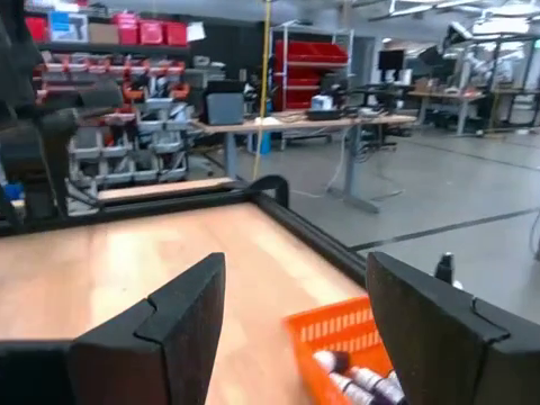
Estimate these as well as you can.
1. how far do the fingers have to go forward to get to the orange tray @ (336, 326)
~16.1 centimeters.
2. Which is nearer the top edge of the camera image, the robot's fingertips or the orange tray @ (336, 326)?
The robot's fingertips.
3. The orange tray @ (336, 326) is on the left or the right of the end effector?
Right.
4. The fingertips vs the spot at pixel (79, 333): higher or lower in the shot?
Higher.
